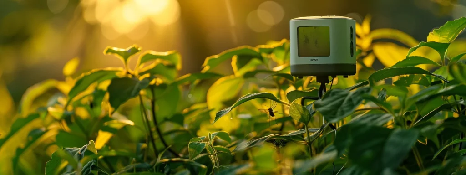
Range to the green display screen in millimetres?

about 867 millimeters

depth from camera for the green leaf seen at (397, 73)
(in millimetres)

about 712 millimeters

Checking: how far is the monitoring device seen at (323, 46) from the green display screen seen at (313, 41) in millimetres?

about 14 millimeters

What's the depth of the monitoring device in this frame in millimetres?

about 870 millimeters

